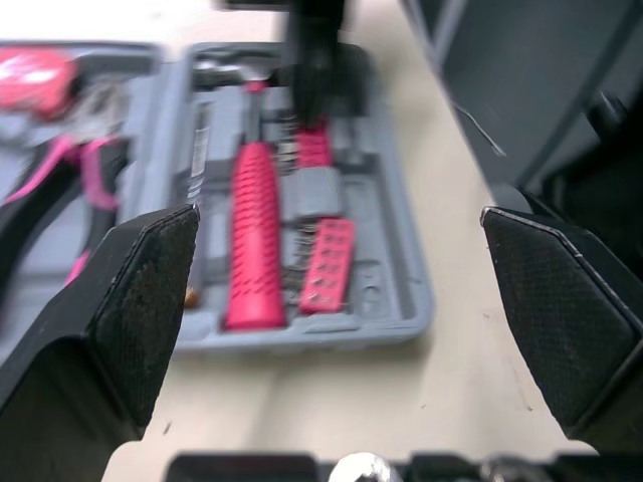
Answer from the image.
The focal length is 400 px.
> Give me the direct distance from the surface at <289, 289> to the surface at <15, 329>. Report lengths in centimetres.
11.7cm
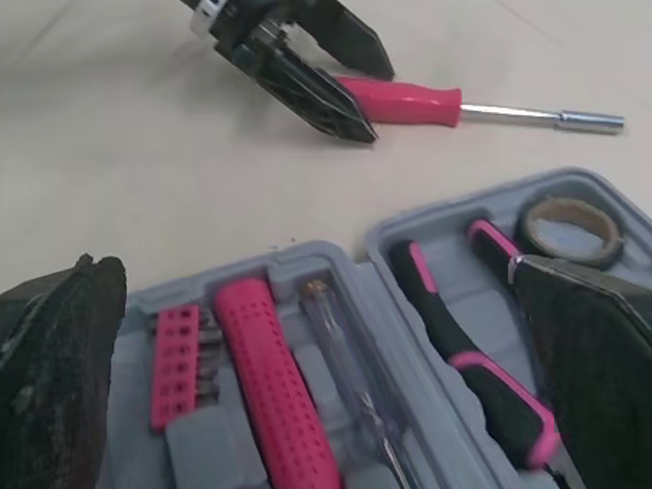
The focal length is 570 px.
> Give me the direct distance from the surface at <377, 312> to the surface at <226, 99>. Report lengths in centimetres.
18.3cm
